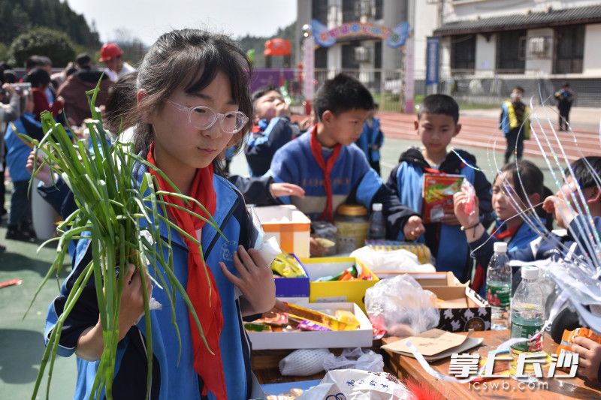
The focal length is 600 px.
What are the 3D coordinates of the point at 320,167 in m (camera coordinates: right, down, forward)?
(0.10, -0.16, 3.05)

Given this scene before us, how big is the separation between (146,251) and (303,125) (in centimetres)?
444

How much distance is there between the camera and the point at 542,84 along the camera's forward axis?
918 inches

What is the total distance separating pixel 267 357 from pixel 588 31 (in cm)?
2543

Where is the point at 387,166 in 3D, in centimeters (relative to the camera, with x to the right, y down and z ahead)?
(144, -56, 1002)

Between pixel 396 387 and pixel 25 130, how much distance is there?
17.1ft

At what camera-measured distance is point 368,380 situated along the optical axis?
1526mm

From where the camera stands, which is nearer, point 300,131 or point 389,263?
point 389,263

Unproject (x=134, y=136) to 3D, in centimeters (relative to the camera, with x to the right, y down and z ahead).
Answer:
(-40, -15, 146)

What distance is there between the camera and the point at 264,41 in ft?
123

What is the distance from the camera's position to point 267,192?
2.90 metres

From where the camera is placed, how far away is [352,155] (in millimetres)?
3121

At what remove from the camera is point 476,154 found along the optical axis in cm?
1155

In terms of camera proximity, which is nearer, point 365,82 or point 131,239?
point 131,239

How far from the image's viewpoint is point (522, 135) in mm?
10289

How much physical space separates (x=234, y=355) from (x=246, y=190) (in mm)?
1516

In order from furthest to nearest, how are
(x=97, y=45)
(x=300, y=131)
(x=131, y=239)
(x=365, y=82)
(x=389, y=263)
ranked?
(x=97, y=45)
(x=365, y=82)
(x=300, y=131)
(x=389, y=263)
(x=131, y=239)

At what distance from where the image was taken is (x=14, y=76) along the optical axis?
8.11 metres

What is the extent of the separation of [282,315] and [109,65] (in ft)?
19.9

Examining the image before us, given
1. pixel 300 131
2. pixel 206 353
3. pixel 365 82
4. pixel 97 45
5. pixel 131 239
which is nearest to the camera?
pixel 131 239

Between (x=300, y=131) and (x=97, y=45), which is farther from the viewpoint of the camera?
(x=97, y=45)

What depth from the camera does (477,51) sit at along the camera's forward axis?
27922 millimetres

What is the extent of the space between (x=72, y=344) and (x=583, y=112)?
2270cm
